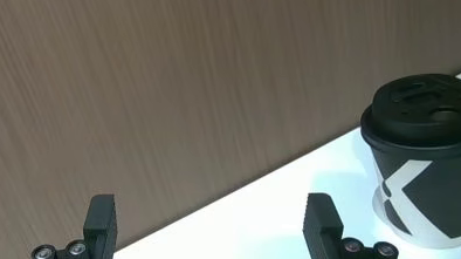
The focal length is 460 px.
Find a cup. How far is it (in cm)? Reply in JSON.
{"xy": [433, 127], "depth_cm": 28.7}
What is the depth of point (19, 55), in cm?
34.4
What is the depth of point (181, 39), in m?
0.40
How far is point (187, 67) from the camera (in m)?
0.41
